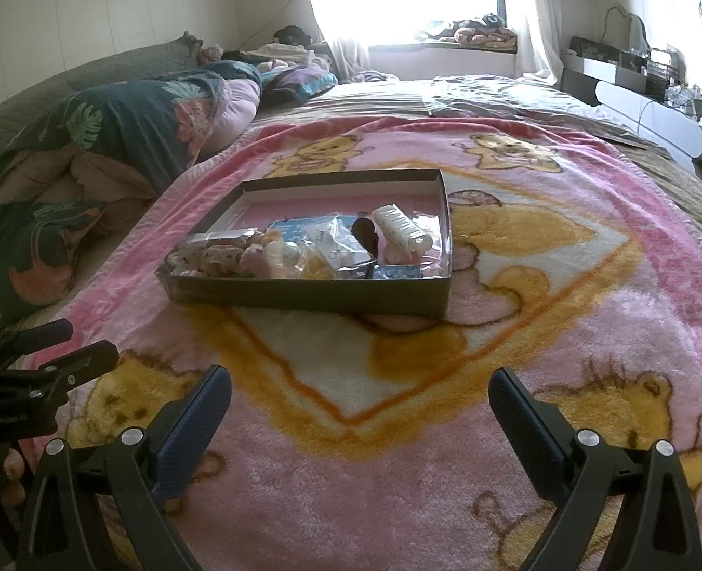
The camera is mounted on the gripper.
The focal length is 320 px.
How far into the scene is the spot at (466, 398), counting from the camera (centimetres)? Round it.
19 centimeters
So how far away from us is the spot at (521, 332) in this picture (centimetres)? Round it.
23 centimeters
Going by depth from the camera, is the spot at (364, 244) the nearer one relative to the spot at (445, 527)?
no
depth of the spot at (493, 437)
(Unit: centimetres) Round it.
17 centimeters
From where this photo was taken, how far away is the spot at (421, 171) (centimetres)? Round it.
40 centimeters
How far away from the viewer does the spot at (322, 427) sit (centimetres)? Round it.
19 centimeters
